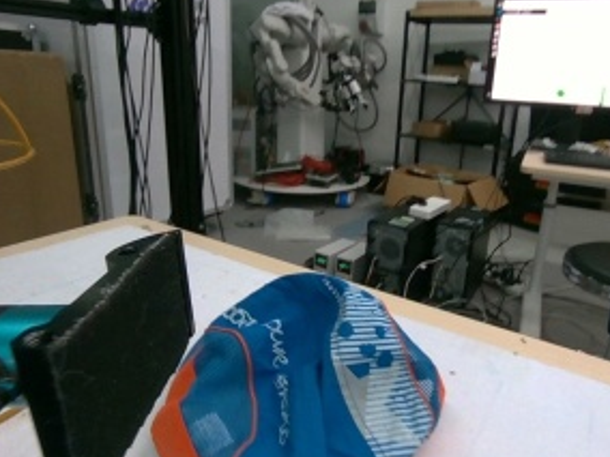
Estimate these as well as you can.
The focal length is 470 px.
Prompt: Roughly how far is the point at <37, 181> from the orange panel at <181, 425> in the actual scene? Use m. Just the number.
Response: 2.0

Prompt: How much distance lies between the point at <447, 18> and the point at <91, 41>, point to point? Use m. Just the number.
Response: 2.1

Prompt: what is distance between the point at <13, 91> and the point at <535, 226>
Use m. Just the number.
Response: 2.7

